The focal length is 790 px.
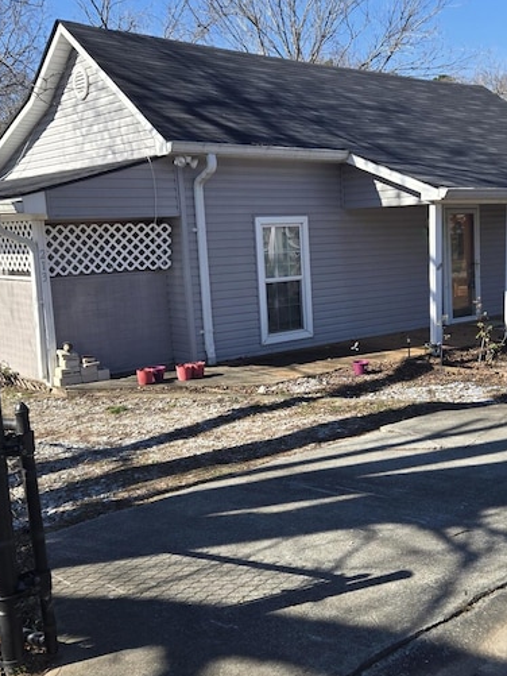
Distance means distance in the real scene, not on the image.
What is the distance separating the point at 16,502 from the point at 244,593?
8.83 ft

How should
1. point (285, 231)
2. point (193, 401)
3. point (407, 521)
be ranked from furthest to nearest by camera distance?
point (285, 231) > point (193, 401) > point (407, 521)

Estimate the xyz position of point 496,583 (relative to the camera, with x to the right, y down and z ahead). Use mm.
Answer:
(1242, 1254, 3905)

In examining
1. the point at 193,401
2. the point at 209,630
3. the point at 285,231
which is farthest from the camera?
the point at 285,231

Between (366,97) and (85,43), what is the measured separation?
19.3 ft

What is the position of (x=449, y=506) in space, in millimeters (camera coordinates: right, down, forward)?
(1320, 1135, 5184)

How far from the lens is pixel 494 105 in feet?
61.5

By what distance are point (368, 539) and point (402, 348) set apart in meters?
7.59

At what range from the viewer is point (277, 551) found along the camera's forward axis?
4638mm

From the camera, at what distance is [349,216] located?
42.6 feet

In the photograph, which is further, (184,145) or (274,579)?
(184,145)

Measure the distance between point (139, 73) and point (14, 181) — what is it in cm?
318

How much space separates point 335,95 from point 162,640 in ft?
43.4

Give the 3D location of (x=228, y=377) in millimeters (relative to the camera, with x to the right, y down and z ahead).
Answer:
(-323, 524, 10589)

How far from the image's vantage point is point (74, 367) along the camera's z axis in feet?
34.5

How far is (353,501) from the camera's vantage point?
5.46 m

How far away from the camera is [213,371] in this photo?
11.0m

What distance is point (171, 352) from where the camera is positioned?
38.5 feet

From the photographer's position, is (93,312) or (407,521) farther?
(93,312)

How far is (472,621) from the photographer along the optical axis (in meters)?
3.56

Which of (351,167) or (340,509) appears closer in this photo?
(340,509)

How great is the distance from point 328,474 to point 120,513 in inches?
63.9

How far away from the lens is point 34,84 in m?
12.6
